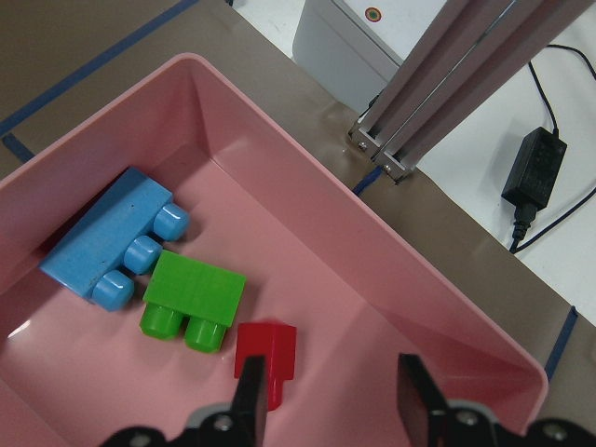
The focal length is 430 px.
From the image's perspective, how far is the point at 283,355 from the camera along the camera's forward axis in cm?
31.2

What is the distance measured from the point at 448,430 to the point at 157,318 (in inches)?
9.18

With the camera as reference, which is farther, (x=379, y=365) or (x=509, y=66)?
(x=379, y=365)

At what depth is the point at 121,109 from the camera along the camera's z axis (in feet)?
0.882

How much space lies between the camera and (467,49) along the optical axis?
0.275 m

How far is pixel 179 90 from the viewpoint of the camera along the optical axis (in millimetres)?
306

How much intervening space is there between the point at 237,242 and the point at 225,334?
0.074 metres

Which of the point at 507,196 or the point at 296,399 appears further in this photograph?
the point at 507,196

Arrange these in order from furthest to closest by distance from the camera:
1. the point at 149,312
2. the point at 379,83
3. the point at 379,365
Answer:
1. the point at 379,83
2. the point at 379,365
3. the point at 149,312

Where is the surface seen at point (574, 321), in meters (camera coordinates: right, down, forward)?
(0.264, 0.095, 0.416)

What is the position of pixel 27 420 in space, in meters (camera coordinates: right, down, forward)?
(-0.174, 0.126, 0.275)

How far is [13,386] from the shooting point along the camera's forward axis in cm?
29.1

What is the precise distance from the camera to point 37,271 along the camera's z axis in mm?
316

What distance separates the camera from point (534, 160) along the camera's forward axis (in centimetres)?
53.4

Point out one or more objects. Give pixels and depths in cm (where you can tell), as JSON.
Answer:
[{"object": "power adapter", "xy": [532, 167], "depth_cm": 53.0}, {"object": "red block", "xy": [270, 358]}, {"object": "aluminium post", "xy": [447, 74], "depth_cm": 29.6}]

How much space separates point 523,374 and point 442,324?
5.9 centimetres

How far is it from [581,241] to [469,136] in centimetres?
19.3

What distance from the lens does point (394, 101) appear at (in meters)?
0.346
